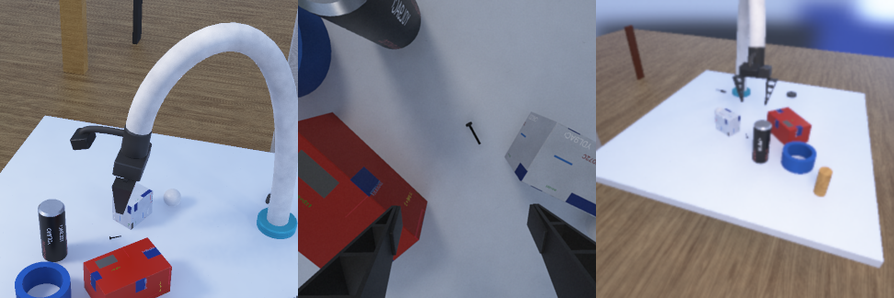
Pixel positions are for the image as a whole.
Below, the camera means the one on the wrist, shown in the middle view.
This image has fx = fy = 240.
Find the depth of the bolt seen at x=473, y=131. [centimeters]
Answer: Depth: 25.3 cm.
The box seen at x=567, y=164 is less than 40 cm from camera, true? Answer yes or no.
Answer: Yes
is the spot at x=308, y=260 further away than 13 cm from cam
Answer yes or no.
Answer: Yes
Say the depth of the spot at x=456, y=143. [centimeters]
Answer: Estimated at 26.2 cm.
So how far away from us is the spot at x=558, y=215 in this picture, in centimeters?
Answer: Roughly 28.2 cm from the viewpoint.
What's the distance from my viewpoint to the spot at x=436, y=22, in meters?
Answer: Roughly 0.229 m from the viewpoint.
